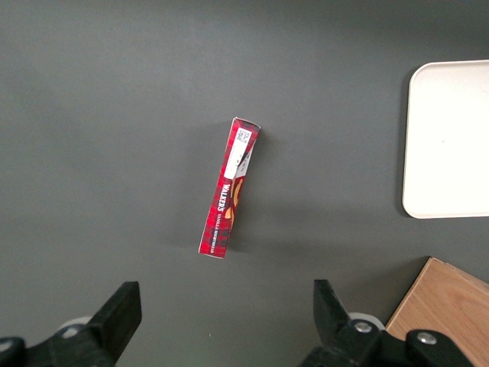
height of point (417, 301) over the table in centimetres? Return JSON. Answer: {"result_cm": 3.8}
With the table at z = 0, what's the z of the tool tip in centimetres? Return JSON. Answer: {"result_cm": 37.5}
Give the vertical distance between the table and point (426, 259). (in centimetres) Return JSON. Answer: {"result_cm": 0.0}
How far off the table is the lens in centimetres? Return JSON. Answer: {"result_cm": 52.4}
